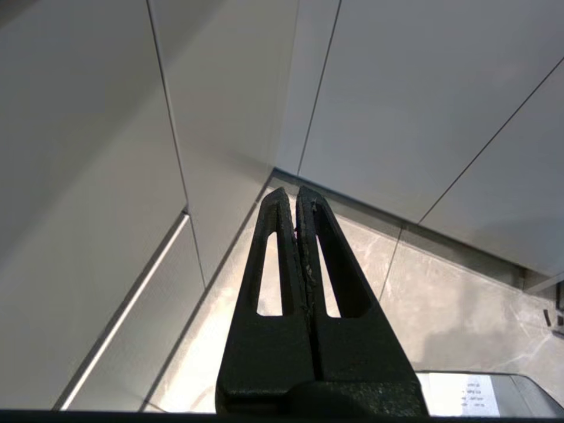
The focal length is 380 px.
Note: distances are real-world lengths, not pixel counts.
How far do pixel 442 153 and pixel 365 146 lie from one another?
144mm

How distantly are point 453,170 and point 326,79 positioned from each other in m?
0.306

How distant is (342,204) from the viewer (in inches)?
40.57

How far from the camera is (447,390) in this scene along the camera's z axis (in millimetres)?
622

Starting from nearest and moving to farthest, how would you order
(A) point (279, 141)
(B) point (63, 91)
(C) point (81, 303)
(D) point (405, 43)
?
(B) point (63, 91) → (C) point (81, 303) → (D) point (405, 43) → (A) point (279, 141)

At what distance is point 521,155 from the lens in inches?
26.90

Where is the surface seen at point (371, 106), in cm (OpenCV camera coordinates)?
(15.9, -19.1, 70.7)

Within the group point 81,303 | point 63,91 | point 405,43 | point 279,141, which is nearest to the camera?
point 63,91

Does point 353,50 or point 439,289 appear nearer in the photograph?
point 353,50

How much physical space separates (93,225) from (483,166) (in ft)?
2.233

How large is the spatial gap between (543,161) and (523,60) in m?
0.207

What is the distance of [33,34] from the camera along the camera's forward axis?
196 millimetres

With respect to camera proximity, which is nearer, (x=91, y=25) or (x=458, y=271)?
(x=91, y=25)

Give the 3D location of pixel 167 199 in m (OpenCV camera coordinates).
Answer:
(-0.140, -0.014, 0.449)

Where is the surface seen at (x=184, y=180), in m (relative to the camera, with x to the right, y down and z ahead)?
(-0.126, -0.039, 0.479)

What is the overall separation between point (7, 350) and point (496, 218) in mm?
868

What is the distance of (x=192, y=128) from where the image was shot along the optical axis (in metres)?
0.438

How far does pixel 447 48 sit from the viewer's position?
57.8 cm

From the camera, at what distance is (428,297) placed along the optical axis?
0.944 metres

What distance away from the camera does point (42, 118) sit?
22.4 cm

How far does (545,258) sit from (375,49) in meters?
0.616

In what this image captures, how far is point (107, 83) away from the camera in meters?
0.269

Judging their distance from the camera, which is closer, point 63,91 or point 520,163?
point 63,91
